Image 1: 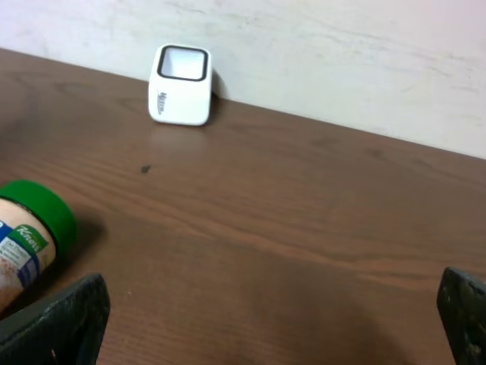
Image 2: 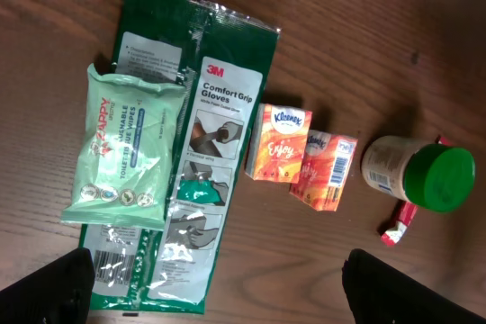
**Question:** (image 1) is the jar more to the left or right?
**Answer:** Left

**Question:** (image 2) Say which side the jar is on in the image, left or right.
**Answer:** Right

